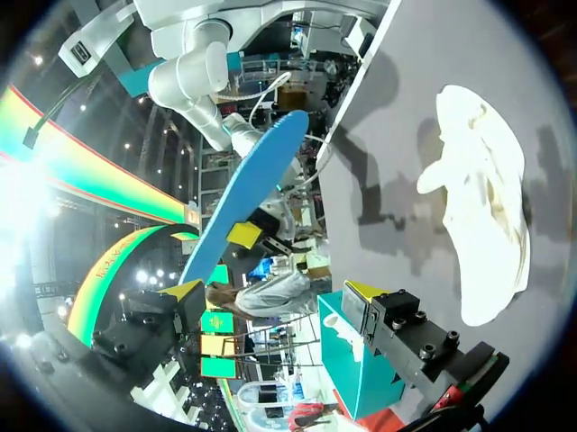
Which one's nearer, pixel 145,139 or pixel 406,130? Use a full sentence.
In the depth comparison of pixel 145,139 and pixel 406,130, the closer one is pixel 406,130.
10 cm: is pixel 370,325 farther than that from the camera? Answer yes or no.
No
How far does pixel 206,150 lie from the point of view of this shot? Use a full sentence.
Pixel 206,150 appears at a camera distance of 234 cm.
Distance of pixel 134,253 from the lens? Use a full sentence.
The camera is separated from pixel 134,253 by 359 cm.
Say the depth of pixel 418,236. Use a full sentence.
From the viewpoint of this photo, pixel 418,236 is 31 cm away.
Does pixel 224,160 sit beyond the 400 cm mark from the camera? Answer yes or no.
No
